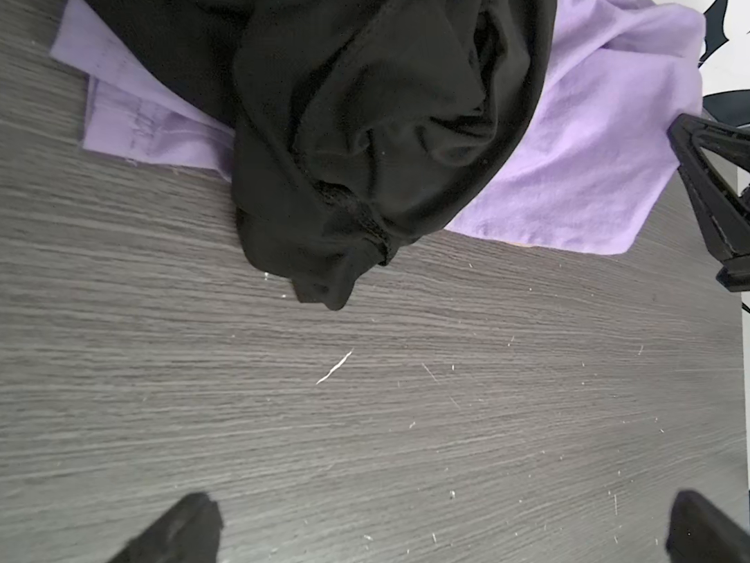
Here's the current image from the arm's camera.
> Is the lavender cloth located at (579, 183) more or less of a hazard to an arm working on the left side of the view than to one on the right?
less
> To blur out the part of the lavender cloth located at (579, 183) for privacy, which half of the image should I blur, right or left?
right
